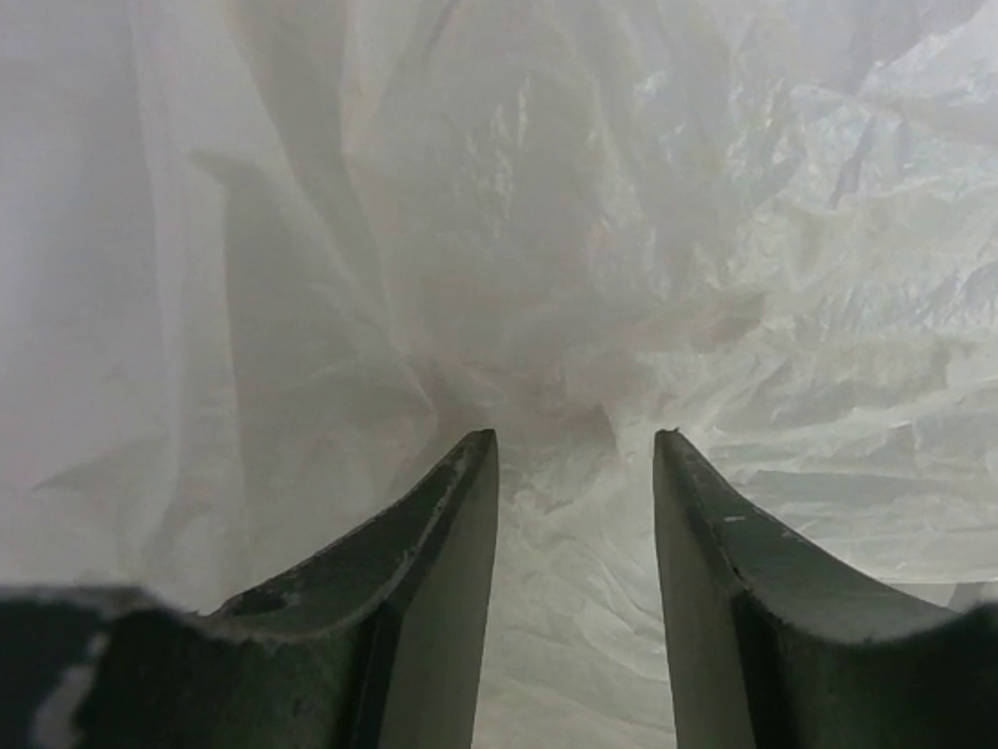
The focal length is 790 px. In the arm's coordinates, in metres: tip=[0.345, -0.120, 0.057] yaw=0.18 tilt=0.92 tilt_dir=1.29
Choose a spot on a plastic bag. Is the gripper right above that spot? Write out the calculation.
Plastic bag: at (291, 191)
Going straight down, the gripper lands at: (503, 424)
Gap right in the picture ≈ -0.041 m
Gap up in the picture ≈ 0.051 m
Picture right, in the arm's axes = (cos(yaw), sin(yaw)) = (cos(0.18), sin(0.18)) = (0.984, 0.179)
Picture up, in the arm's axes = (-sin(yaw), cos(yaw)) = (-0.179, 0.984)
Move = gap right × picture right + gap up × picture up = -0.041 × (0.984, 0.179) + 0.051 × (-0.179, 0.984) = (-0.049, 0.043) m
Target = tip + move = (0.345, -0.120) + (-0.049, 0.043) = (0.296, -0.077) m
Distance to move = √((-0.049)² + 0.043²) = 0.065 m
Lined up (within 0.02 m)? 0.065 ≥ 0.02, so no
